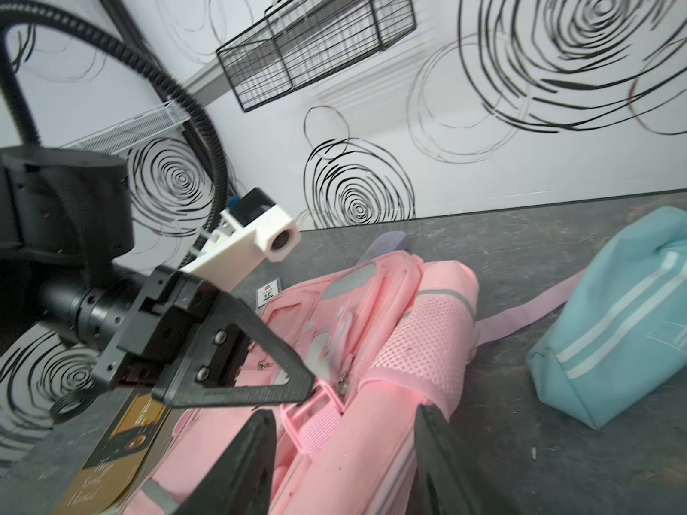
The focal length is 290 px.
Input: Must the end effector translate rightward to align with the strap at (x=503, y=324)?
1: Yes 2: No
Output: 1
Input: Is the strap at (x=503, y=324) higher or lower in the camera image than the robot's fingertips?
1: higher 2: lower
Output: 1
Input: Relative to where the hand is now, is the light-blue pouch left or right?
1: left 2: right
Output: 2
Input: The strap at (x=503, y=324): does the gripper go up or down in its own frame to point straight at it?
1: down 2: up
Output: 1
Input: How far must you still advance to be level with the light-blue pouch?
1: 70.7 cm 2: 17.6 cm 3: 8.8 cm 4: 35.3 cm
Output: 2
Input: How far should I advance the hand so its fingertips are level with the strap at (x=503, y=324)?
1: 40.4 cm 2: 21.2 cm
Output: 2
